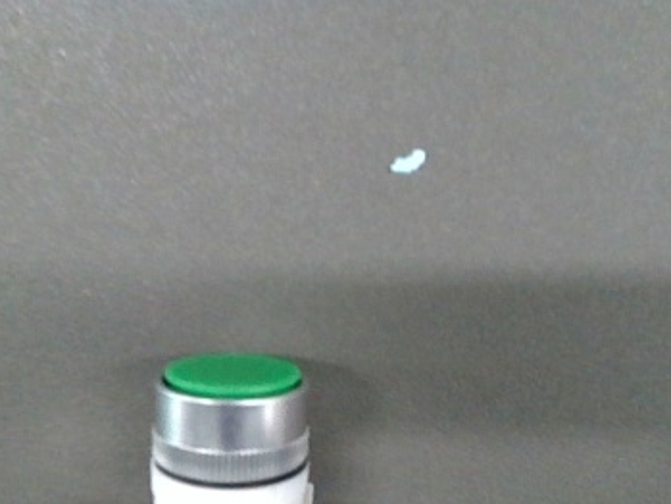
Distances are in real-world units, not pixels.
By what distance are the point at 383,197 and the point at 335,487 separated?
0.061m

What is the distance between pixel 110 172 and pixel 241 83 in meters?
0.030

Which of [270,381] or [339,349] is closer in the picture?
[270,381]

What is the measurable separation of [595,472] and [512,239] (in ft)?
0.171

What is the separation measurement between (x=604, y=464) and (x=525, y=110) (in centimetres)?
7.4

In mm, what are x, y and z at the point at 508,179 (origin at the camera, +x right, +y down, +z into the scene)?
(33, -14, 145)

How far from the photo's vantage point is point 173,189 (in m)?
0.146

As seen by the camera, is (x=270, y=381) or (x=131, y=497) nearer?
(x=270, y=381)

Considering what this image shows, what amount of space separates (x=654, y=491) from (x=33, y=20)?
155mm

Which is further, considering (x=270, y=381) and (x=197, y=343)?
(x=197, y=343)

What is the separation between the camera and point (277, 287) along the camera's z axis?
0.148 m

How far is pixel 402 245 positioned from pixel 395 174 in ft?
0.045

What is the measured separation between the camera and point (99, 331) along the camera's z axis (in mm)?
149

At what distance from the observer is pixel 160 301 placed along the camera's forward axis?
0.486 feet

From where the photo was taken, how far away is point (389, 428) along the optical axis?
0.151 metres

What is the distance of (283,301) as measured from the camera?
148 mm

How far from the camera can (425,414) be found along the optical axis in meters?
0.150

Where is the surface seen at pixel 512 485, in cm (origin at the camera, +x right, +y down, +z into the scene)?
(3.7, 4.9, 15.2)

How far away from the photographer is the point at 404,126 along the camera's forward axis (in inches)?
5.66

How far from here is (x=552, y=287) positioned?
14.7cm

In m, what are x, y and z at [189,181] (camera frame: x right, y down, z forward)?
(-0.028, -0.013, 0.145)
